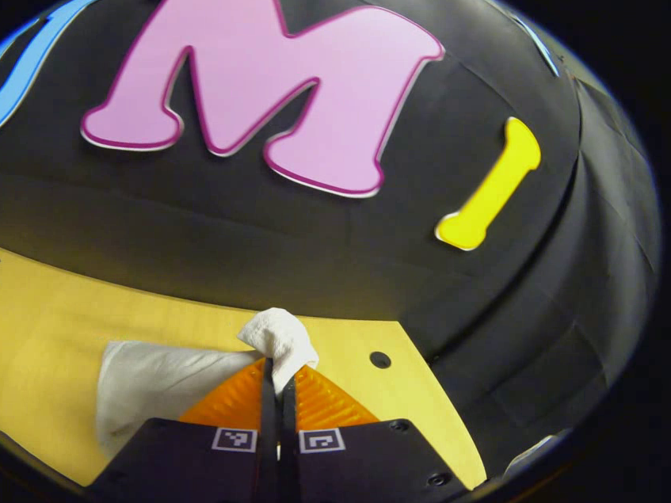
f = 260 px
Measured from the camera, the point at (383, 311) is 56 cm away.
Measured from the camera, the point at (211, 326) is 40 cm away.
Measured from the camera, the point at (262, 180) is 27 cm away.
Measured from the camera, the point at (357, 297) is 49 cm away.
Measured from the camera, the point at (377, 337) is 56 cm away.
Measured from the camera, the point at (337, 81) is 20 cm away.
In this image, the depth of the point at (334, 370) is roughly 43 cm.
